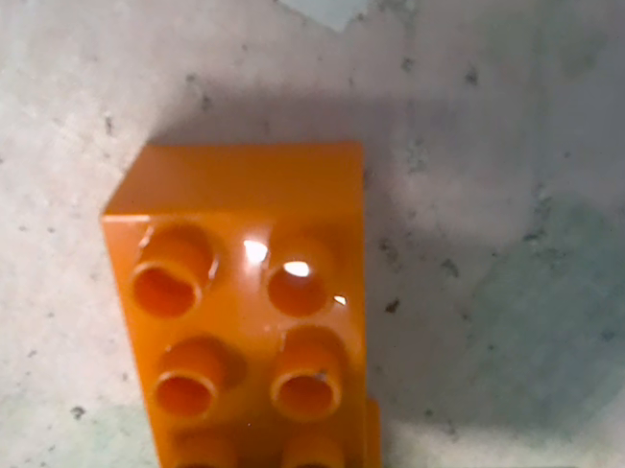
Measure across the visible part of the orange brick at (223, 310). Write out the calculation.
Physical span ≈ 3.0 cm
Edges: (126, 316), (363, 302)
Span in the image = √((363 - 126)² + (316 - 302)²) = 237 px
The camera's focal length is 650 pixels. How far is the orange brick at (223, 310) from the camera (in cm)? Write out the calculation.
Distance from the camera = focal length × physical span / span in the image = 650 × 3.0 / 237 = 8.2 cm
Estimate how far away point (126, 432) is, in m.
0.124
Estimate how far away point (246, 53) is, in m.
0.089
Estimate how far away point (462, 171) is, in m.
0.097
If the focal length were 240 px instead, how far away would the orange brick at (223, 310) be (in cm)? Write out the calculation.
Distance from the camera = focal length × physical span / span in the image = 240 × 3.0 / 237 = 3.0 cm
